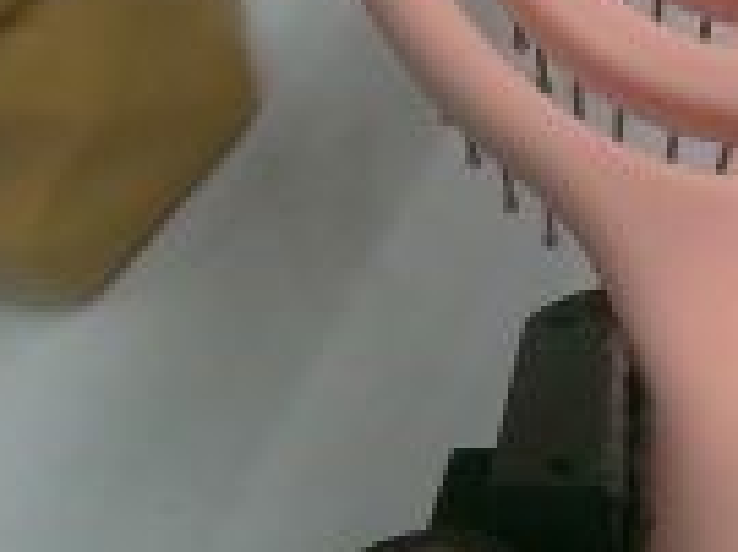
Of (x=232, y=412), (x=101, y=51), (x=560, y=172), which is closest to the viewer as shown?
(x=560, y=172)

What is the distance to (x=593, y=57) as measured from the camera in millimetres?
80

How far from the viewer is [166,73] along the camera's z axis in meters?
0.186

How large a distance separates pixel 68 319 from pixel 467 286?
66mm

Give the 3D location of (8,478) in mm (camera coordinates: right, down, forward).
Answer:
(-54, 32, 201)

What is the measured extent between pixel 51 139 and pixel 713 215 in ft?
0.390

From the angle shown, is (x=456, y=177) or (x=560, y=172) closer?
(x=560, y=172)

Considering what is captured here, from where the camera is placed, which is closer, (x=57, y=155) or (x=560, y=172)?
(x=560, y=172)

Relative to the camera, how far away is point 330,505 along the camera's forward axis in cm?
18.5

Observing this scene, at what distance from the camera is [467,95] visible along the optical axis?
0.082 meters

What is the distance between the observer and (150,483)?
0.636 feet

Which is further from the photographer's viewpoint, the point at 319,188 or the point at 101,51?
the point at 319,188

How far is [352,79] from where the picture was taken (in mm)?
215

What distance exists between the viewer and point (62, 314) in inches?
8.27

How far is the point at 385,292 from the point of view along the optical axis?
0.197m

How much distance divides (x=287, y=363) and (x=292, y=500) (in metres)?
0.022

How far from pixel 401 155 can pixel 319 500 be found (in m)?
0.060

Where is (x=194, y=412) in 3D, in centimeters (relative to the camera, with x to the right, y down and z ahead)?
(-2.6, 2.2, 19.7)

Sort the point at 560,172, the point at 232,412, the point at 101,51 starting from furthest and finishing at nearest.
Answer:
1. the point at 232,412
2. the point at 101,51
3. the point at 560,172

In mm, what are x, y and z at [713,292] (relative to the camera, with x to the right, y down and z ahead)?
(23, 1, 77)

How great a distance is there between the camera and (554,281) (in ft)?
0.624

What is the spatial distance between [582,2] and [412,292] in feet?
0.384
